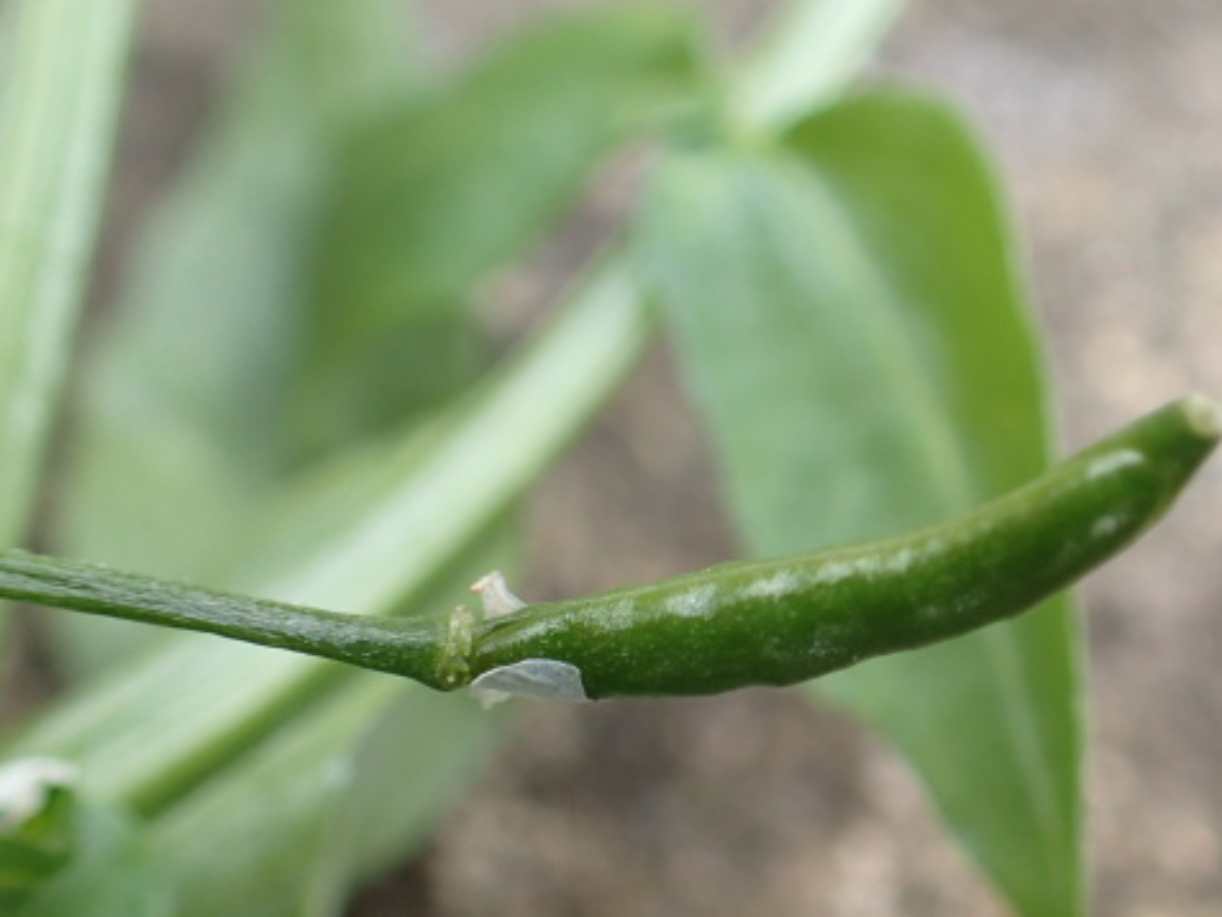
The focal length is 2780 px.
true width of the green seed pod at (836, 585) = 2 mm
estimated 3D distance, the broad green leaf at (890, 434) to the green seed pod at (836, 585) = 21 mm
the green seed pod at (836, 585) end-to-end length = 13 mm
